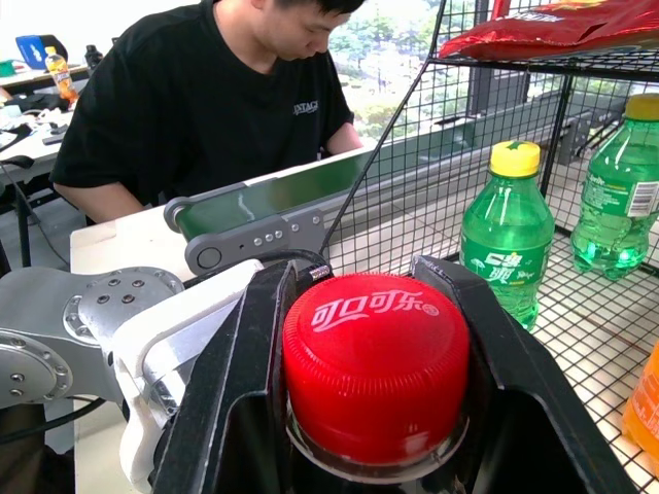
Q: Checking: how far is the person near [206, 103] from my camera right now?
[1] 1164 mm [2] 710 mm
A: [2]
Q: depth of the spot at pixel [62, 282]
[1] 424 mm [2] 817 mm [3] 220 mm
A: [3]
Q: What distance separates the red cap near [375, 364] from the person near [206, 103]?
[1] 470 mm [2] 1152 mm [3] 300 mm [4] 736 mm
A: [4]
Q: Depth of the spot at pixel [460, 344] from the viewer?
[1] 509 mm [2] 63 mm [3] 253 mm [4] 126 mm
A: [2]
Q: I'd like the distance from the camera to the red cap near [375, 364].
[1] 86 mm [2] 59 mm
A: [2]
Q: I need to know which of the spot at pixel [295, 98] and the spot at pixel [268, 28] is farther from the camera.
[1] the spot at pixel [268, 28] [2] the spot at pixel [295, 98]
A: [2]
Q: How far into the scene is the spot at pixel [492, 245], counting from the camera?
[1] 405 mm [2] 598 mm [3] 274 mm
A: [3]
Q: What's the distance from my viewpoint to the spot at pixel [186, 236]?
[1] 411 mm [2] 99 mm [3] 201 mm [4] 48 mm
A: [1]
